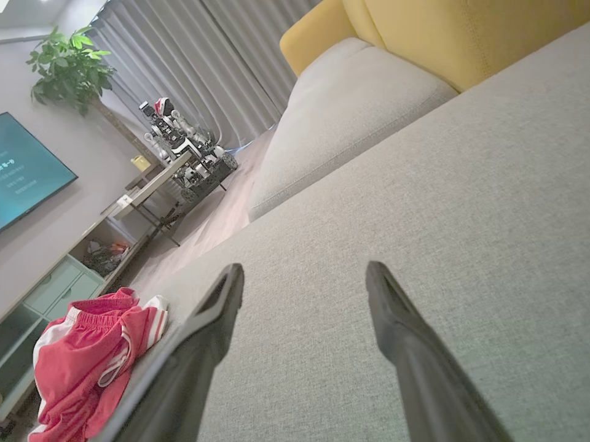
Tell me how far into the scene point (84, 149) sits, measured from the camera. No need to be exact. -> 301 cm
Distance of point (570, 395) from the lens? No need to be exact. -> 14 cm
depth of point (217, 179)
No need to be exact. -> 295 cm
Is point (263, 182) or is point (321, 171) the farther one from the camera? -> Point (263, 182)
